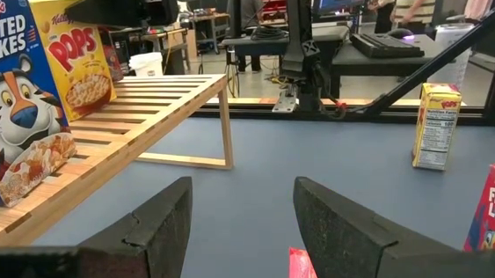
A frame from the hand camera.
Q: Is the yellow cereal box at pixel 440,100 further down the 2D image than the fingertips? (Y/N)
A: N.
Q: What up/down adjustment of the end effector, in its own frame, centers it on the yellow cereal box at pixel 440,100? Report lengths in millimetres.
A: It's 30 mm down.
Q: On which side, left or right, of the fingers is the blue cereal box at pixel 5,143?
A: Confirmed: left.
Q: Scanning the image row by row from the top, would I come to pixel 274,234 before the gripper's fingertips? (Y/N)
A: N.
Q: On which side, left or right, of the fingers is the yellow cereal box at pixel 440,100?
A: Confirmed: right.
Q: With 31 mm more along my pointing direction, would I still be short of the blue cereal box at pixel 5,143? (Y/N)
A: Y
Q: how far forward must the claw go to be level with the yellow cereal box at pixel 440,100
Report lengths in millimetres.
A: 299 mm more.
